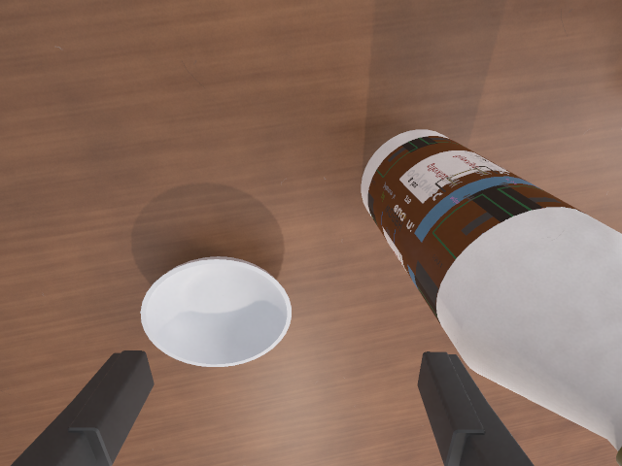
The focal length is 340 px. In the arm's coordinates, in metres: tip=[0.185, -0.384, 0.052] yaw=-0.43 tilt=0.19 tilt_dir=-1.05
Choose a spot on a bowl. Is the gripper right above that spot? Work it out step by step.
Bowl: at (216, 312)
Going straight down, the gripper lands at: (268, 211)
Offset right in the picture ≈ -0.043 m
Offset up in the picture ≈ -0.077 m
Picture right, in the arm's axes = (cos(yaw), sin(yaw)) = (cos(-0.43), sin(-0.43)) = (0.909, -0.417)
Picture up, in the arm's axes = (-sin(yaw), cos(yaw)) = (0.417, 0.909)
Move = offset right × picture right + offset up × picture up = -0.043 × (0.909, -0.417) + (-0.077) × (0.417, 0.909) = (-0.071, -0.052) m
Goal = tip + move = (0.185, -0.384) + (-0.071, -0.052) = (0.114, -0.436) m
Length of the move = √((-0.071)² + (-0.052)²) = 0.088 m
Lined up (within 0.02 m)? 0.088 ≥ 0.02, so no
